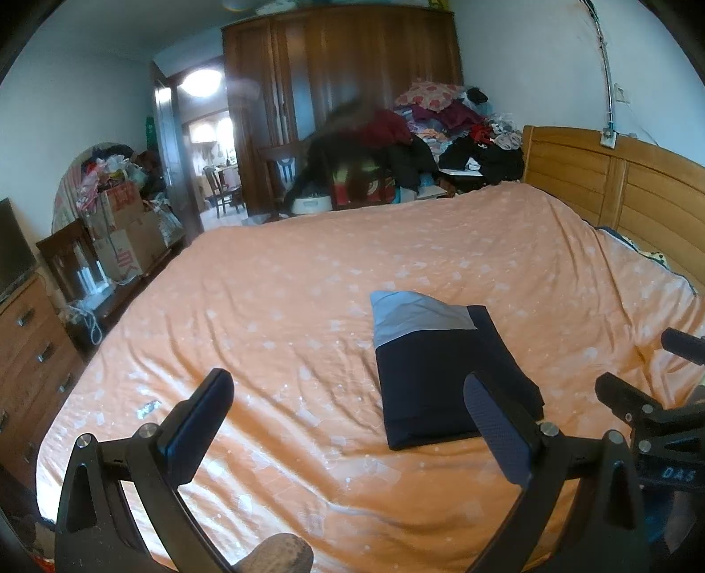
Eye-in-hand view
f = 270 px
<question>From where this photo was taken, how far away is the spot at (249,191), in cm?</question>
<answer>~208.1 cm</answer>
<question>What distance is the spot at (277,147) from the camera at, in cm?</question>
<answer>~191.4 cm</answer>
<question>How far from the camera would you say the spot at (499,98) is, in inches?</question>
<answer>~57.2 in</answer>
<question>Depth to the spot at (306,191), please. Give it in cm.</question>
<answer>~177.1 cm</answer>
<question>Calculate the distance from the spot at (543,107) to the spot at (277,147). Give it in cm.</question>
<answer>~191.2 cm</answer>
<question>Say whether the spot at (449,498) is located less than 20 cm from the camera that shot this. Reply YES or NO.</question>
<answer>NO</answer>
